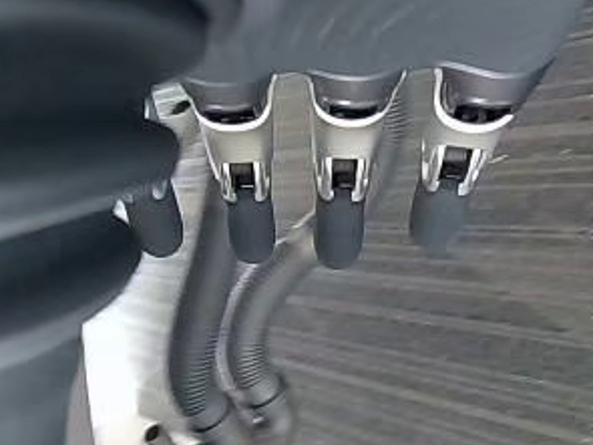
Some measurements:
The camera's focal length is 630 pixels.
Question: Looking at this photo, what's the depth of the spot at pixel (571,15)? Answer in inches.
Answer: 4.0 in.

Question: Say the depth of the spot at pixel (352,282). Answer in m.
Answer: 0.854 m.

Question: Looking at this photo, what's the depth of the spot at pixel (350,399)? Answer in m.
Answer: 0.873 m.

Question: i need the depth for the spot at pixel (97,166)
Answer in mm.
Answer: 63 mm.

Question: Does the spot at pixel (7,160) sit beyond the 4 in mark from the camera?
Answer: No.

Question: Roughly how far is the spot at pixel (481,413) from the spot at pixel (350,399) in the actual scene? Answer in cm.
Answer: 20.3 cm.

